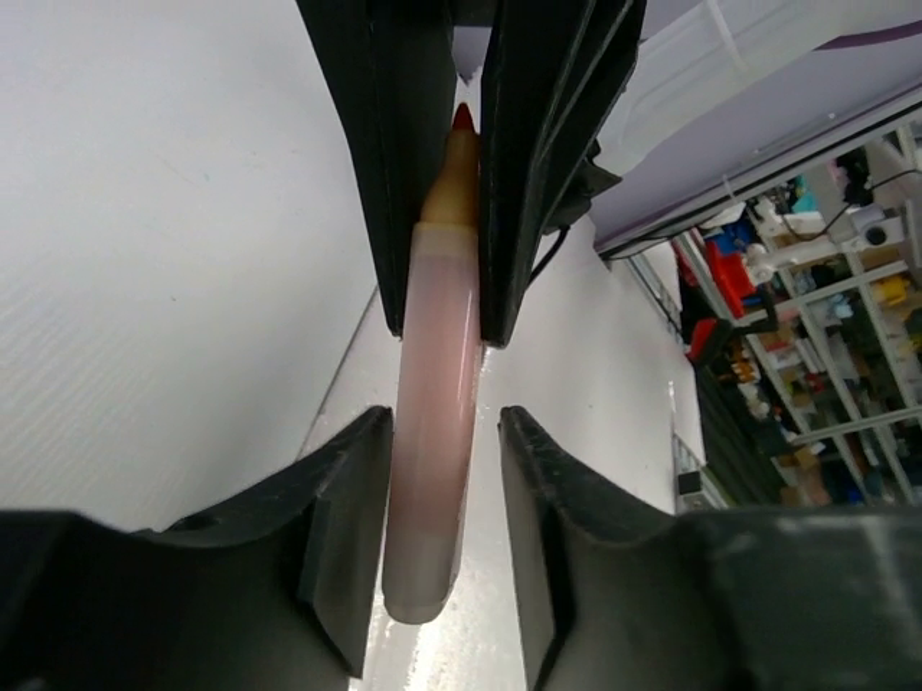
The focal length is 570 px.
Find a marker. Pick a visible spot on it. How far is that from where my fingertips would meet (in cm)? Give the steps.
Where the fingertips would meet: at (442, 415), depth ≈ 14.9 cm
Marker: at (442, 349), depth ≈ 10.9 cm
Ahead = object depth - fingertip depth = 10.9 - 14.9 = -4.0 cm
Right of the fingertips ≈ 0.2 cm
Down from the fingertips ≈ -1.7 cm
Straight-line distance = √(ahead² + right² + down²) = √((-4.0)² + 0.2² + (-1.7)²) = 4.4 cm
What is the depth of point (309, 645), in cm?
7.8
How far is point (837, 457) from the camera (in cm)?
448.5
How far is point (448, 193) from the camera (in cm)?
10.8
